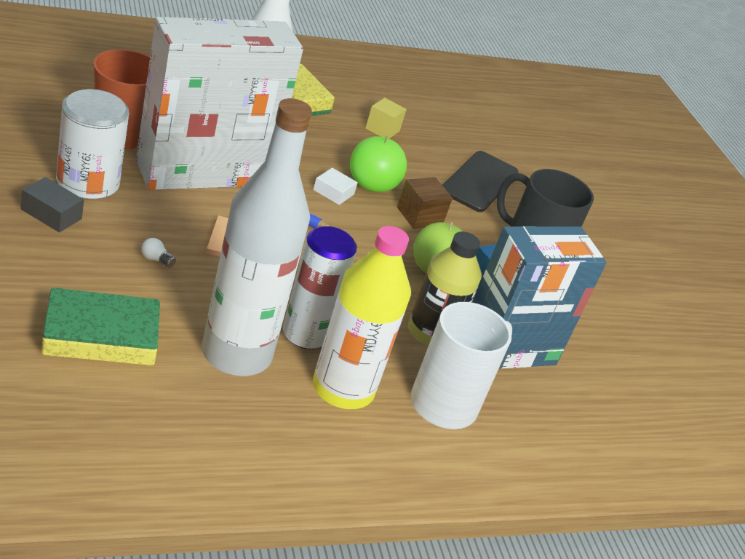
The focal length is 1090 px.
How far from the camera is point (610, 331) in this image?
1.343 meters

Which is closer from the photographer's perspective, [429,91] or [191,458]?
[191,458]

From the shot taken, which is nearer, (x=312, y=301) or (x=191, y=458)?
(x=191, y=458)

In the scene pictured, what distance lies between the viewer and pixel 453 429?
1.143 metres

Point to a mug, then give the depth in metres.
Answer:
[458,367], 1.090 metres

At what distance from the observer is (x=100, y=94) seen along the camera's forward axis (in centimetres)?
126.2

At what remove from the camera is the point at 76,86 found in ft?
4.805

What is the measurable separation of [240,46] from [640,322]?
59.7 cm

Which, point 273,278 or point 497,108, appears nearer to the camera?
point 273,278

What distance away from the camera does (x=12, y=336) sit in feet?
3.570

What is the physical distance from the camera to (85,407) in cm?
104.2

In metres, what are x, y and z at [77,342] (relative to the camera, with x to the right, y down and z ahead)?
(-0.290, 0.062, 1.073)

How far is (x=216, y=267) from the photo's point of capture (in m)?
1.249

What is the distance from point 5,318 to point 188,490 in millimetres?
277

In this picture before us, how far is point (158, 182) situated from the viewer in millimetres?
1326

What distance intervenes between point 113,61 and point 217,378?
18.95 inches

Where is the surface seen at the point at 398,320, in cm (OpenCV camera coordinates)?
(2.5, 4.0, 106.8)

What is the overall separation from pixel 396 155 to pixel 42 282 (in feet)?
1.593
